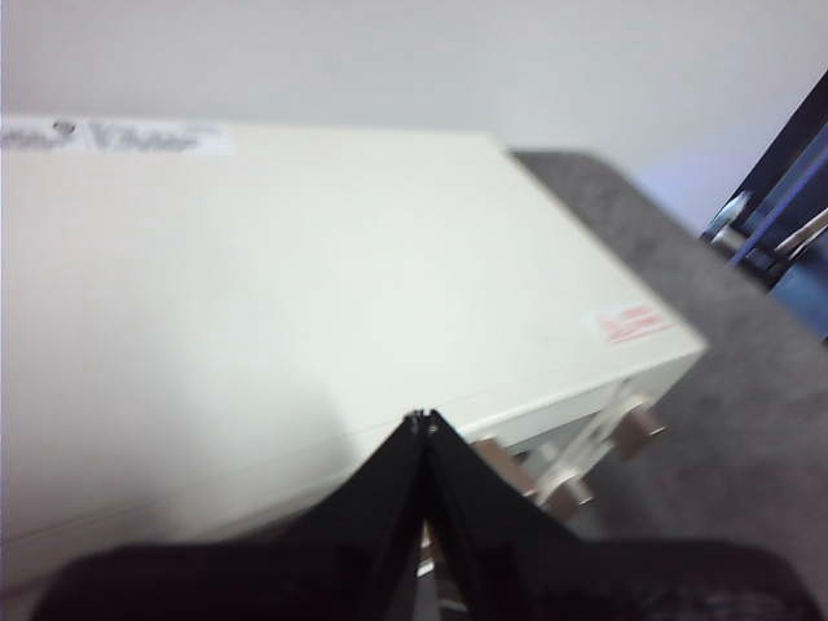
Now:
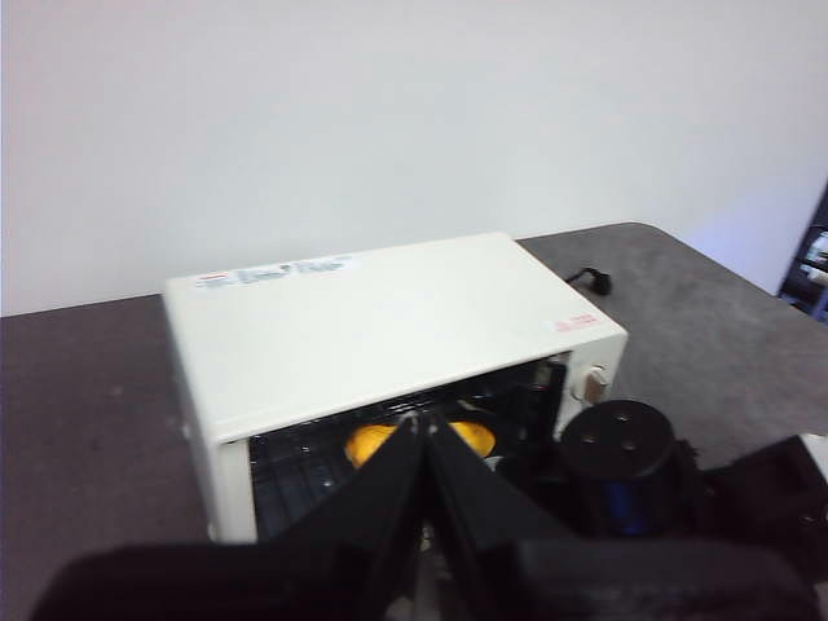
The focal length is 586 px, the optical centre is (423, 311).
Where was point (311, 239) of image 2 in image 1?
[157, 93]
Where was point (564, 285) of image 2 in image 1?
[596, 245]
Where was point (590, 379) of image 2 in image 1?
[628, 420]
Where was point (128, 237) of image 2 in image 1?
out of view
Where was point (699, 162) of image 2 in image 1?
[671, 91]
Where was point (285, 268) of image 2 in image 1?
[64, 130]
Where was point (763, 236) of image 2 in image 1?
[699, 190]
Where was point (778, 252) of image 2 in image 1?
[704, 210]
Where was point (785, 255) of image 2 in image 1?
[709, 214]
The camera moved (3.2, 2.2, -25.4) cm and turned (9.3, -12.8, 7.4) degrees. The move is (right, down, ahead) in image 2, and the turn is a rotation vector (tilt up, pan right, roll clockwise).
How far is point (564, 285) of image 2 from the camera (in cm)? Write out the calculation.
In image 1: (596, 245)
Lens distortion: small
Without the rotation = (596, 245) rotated by (-9.3, 12.8, -7.4) degrees = (744, 306)
Parallax in x = 744 - 564 = 180 px
Pixels from centre = 744 - 423 = 321 px
Depth = (focal length * move right - pixels from centre * move ahead) / parallax = (586 * 3.2 - 321 * (-25.4)) / 180 = (1875.2 - (-8153.4)) / 180 = 10028.6 / 180 = 55.7 cm
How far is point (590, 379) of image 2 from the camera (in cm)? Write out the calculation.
In image 1: (628, 420)
Lens distortion: small
Without the rotation = (628, 420) rotated by (-9.3, 12.8, -7.4) degrees = (826, 500)
Parallax in x = 826 - 590 = 236 px
Pixels from centre = 826 - 423 = 403 px
Depth = (focal length * move right - pixels from centre * move ahead) / parallax = (586 * 3.2 - 403 * (-25.4)) / 236 = (1875.2 - (-10236.2)) / 236 = 12111.4 / 236 = 51.3 cm
